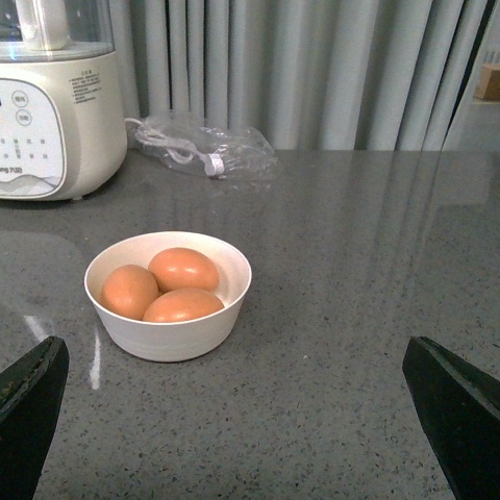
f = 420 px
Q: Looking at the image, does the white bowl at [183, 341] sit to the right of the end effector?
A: No.
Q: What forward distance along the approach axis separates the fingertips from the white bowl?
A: 0.123 m.
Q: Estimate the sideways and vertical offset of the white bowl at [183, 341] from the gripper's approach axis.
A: Left 0.015 m, then down 0.108 m.
